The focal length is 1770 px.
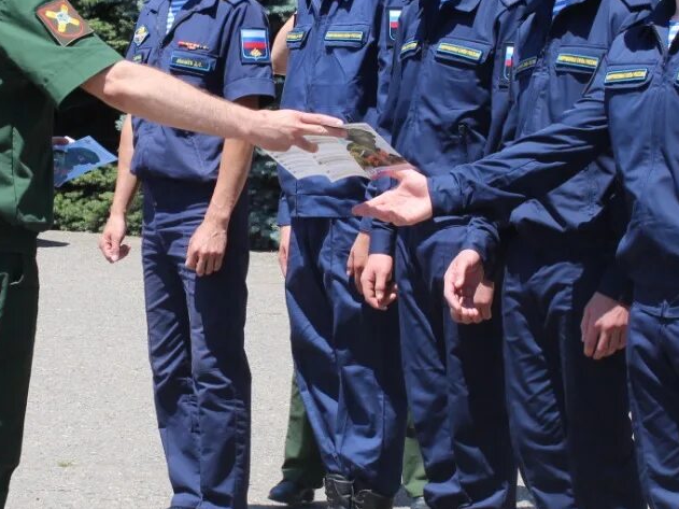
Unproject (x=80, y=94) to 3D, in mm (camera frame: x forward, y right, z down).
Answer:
(4392, -646, -400)

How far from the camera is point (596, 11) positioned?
16.3 ft

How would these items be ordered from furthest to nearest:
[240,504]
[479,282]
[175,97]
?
1. [240,504]
2. [479,282]
3. [175,97]

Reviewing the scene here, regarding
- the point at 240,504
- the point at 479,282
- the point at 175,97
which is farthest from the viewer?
the point at 240,504

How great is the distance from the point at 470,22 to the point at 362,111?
62cm

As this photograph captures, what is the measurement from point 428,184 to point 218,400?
1.64 m

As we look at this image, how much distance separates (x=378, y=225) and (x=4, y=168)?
1.64 metres

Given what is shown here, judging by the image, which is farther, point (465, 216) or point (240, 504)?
point (240, 504)

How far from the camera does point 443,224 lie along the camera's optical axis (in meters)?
5.31

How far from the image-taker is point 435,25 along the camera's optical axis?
5.56m

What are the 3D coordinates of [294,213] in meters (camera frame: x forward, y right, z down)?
(6.15, -0.16, -0.14)

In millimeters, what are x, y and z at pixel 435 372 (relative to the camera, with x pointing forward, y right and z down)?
(5462, 287, 357)

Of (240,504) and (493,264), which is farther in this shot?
(240,504)

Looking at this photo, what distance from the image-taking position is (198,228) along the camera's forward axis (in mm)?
6184

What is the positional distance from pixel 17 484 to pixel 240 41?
1.98 metres

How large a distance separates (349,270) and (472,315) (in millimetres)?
774

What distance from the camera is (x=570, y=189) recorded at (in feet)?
15.9

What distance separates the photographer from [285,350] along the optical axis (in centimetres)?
1023

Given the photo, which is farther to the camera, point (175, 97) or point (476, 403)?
point (476, 403)

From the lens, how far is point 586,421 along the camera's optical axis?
4.88 metres

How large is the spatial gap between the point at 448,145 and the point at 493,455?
946 millimetres

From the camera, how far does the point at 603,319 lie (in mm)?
4705

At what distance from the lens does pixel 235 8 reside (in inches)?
249
